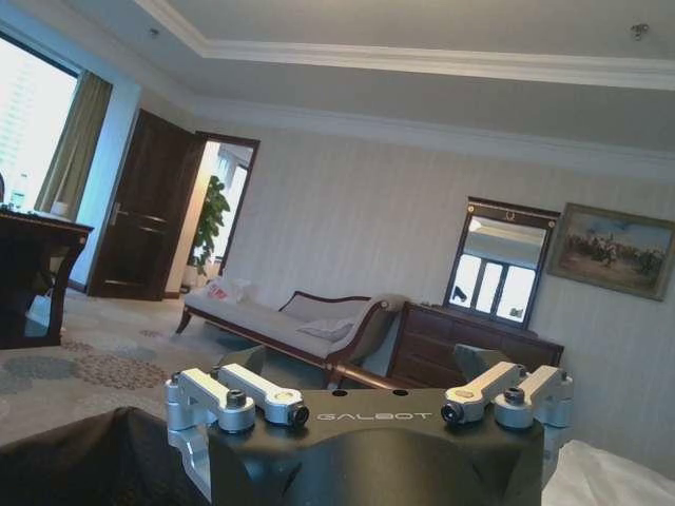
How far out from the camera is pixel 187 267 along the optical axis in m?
5.47

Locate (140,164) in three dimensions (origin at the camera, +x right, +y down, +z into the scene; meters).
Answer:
(-2.094, -0.997, 4.411)

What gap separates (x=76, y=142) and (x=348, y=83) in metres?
3.06

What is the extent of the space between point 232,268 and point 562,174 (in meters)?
3.35

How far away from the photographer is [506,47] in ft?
8.93

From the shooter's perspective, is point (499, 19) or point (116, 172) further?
point (116, 172)

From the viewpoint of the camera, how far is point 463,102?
335.2 centimetres

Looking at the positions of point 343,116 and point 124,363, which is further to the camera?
point 343,116

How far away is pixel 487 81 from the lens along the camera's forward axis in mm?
2932

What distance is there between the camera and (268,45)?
11.426 feet

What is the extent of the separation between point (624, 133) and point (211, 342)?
12.628ft

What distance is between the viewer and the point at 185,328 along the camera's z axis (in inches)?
160.53

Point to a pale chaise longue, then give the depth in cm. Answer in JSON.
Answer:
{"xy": [286, 328], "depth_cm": 352.2}

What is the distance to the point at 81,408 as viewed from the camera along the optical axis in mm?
2077

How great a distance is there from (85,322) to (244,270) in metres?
1.58

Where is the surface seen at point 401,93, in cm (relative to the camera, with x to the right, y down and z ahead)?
(52.9, -138.7, 348.2)

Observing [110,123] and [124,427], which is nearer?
[124,427]

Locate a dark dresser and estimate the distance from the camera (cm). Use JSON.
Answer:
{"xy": [427, 344], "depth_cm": 331.3}

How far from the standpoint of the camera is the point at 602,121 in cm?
306.1
